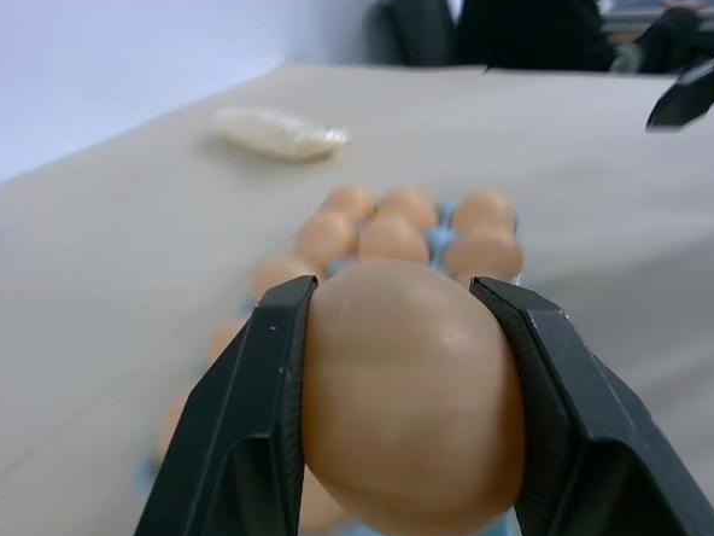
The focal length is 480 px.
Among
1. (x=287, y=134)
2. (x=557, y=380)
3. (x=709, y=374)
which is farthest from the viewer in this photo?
(x=287, y=134)

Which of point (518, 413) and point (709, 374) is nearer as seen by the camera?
point (518, 413)

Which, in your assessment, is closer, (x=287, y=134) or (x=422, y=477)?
(x=422, y=477)

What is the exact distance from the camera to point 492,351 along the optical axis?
77 mm

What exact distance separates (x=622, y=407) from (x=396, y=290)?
3.9 centimetres

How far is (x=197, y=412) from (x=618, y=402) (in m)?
0.056

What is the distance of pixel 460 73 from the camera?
0.814m

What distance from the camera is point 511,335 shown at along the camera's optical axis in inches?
3.18

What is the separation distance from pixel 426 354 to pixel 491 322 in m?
0.015

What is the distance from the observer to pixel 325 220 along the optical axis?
0.311 m

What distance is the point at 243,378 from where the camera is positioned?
6.8 centimetres

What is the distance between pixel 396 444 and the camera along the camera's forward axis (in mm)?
72

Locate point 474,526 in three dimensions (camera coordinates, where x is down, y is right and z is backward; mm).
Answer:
(40, 18, -73)

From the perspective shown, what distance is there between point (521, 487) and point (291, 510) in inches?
1.39

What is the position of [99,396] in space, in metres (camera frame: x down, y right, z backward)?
(0.071, -0.142, -0.262)

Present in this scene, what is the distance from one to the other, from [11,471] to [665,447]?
0.901 feet

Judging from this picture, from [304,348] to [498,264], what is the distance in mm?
199

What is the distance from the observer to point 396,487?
7.1 centimetres

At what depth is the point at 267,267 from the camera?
0.864 ft

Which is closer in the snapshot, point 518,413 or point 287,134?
point 518,413

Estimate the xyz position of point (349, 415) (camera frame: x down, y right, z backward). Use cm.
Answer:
(2.3, -0.1, -7.5)

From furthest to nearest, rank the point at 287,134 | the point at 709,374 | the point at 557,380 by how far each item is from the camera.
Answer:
the point at 287,134 → the point at 709,374 → the point at 557,380

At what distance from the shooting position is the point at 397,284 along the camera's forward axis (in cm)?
8.7
